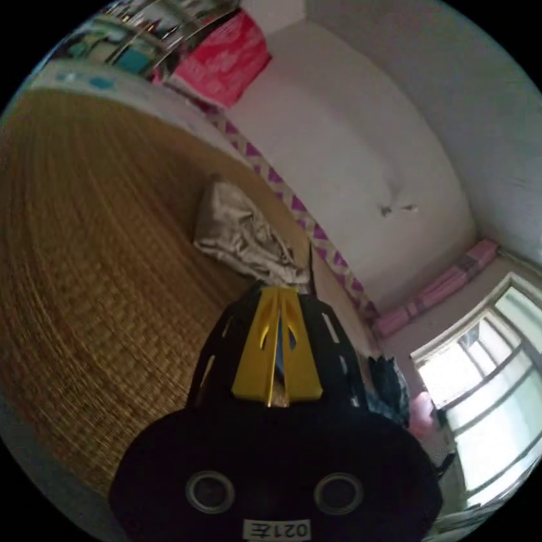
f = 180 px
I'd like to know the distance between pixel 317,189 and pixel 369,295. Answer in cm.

144.7cm.

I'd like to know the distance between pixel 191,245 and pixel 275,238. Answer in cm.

39.2cm.

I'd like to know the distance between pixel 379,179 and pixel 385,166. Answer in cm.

17.9cm.

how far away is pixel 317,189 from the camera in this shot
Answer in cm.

182.1cm.

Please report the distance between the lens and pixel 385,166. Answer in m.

1.567m.

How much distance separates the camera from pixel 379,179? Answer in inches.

64.8in.

